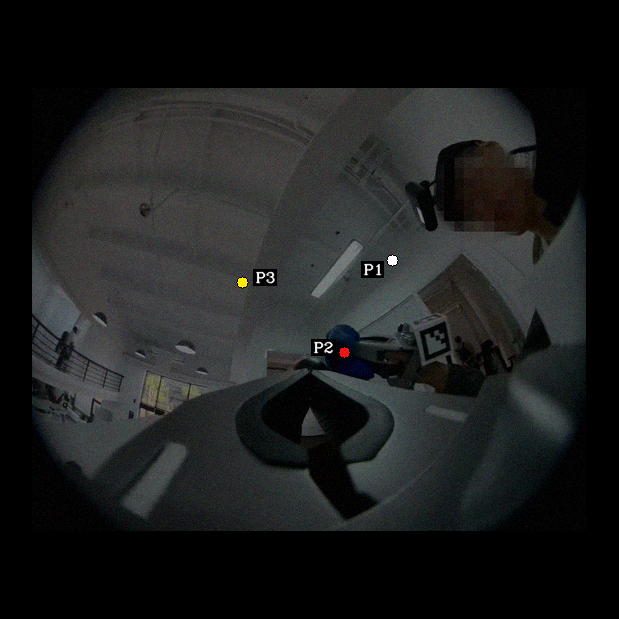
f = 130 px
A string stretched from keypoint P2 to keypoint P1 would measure 270 cm.
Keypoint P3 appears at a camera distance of 261 cm.
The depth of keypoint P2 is 25 cm.
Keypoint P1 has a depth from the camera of 221 cm.
